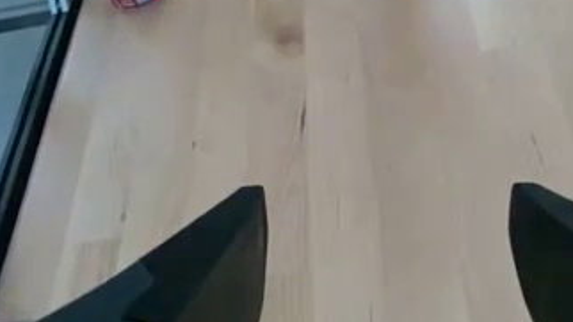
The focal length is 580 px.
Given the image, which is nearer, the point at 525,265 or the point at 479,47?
the point at 525,265

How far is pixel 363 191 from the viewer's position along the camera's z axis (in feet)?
1.31

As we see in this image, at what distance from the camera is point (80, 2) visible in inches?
23.74

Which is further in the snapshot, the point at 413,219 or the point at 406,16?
the point at 406,16

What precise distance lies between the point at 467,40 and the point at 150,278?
423 millimetres

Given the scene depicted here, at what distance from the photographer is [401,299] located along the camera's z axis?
0.35 metres

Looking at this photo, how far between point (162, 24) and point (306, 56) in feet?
0.51

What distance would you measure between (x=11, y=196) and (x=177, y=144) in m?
0.14

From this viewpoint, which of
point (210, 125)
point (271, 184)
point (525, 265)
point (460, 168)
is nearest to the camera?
point (525, 265)

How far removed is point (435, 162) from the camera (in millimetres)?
397

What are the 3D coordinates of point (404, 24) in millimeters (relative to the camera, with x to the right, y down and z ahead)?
(100, -115, 473)

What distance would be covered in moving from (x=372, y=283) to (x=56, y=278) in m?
0.23

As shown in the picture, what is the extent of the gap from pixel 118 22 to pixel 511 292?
0.43 meters

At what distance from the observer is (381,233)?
0.38 metres

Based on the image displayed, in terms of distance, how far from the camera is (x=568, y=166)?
14.55 inches

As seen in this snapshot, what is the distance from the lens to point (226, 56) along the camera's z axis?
50.5cm

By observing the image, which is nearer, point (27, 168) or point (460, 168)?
point (460, 168)

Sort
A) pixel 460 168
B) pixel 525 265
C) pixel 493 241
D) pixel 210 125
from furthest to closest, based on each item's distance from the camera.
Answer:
1. pixel 210 125
2. pixel 460 168
3. pixel 493 241
4. pixel 525 265

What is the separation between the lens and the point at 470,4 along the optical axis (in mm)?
465

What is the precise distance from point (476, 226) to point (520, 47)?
15.7cm

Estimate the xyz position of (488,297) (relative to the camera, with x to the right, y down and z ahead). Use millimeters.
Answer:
(121, 82, 341)

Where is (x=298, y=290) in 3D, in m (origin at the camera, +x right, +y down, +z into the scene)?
(0.008, 0.082, 0.375)

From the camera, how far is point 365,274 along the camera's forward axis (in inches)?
14.52
